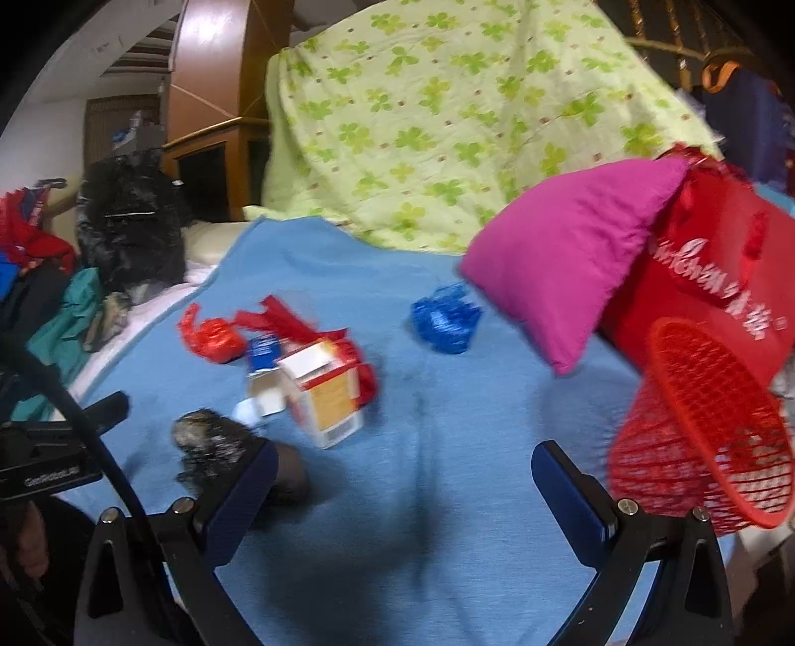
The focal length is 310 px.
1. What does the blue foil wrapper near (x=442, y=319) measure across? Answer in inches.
3.0 inches or so.
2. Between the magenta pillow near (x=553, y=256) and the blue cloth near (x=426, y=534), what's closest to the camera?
The blue cloth, it seems.
